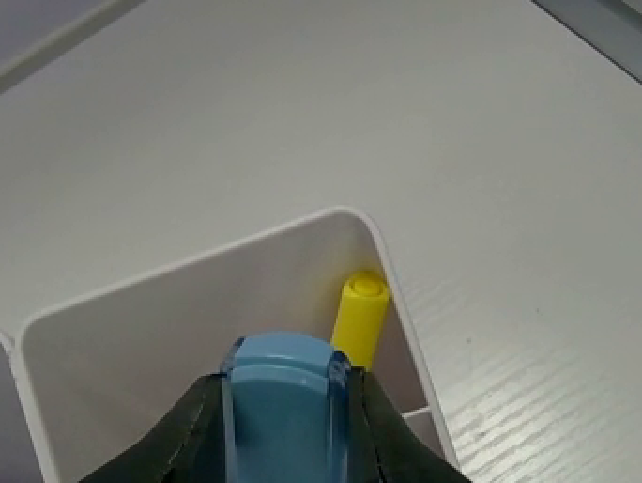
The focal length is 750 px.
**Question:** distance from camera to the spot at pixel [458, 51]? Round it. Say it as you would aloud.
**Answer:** thirty-eight centimetres

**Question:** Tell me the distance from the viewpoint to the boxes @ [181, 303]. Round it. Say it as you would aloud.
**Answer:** nineteen centimetres

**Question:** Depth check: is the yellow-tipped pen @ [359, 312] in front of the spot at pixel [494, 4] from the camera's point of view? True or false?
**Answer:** true

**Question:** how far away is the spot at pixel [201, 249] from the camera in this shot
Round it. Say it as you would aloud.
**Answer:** thirty-five centimetres

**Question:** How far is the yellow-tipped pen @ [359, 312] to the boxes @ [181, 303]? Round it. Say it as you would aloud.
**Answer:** five centimetres

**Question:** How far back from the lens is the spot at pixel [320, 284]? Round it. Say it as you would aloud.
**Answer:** twenty centimetres

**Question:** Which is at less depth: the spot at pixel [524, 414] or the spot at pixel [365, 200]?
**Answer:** the spot at pixel [524, 414]

